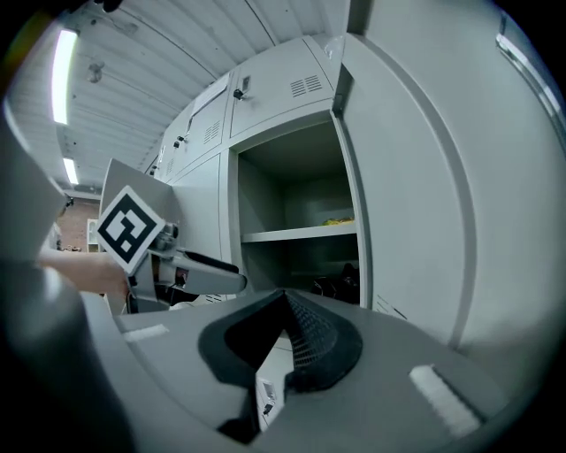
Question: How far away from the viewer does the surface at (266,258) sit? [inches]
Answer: 16.7

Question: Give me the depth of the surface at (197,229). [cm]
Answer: 31.4

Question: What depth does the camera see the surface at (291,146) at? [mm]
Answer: 306

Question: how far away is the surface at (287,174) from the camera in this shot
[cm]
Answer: 50.3

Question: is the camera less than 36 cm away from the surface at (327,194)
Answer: Nope

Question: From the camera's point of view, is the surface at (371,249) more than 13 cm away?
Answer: Yep

